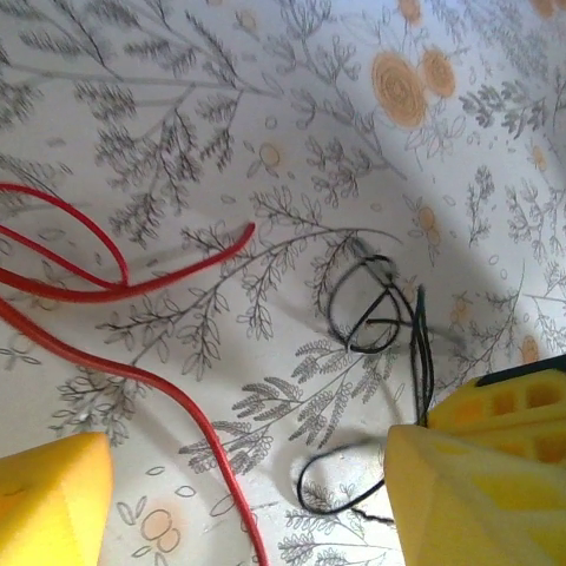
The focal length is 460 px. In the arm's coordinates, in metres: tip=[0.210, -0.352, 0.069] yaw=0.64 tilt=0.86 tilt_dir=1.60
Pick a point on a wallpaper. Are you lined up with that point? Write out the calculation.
Wallpaper: at (430, 130)
Where the gripper would land if it went straight down: (152, 433)
Offset right in the picture ≈ 0.144 m
Offset up in the picture ≈ 0.140 m
Picture right, in the arm's axes = (cos(yaw), sin(yaw)) = (cos(0.64), sin(0.64)) = (0.802, 0.597)
Picture up, in the arm's axes = (-sin(yaw), cos(yaw)) = (-0.597, 0.802)
Move = offset right × picture right + offset up × picture up = 0.144 × (0.802, 0.597) + 0.140 × (-0.597, 0.802) = (0.032, 0.198) m
New position = tip + move = (0.210, -0.352) + (0.032, 0.198) = (0.242, -0.154) m
Length of the move = √(0.032² + 0.198²) = 0.201 m
Lined up (within 0.02 m)? 0.201 ≥ 0.02, so no
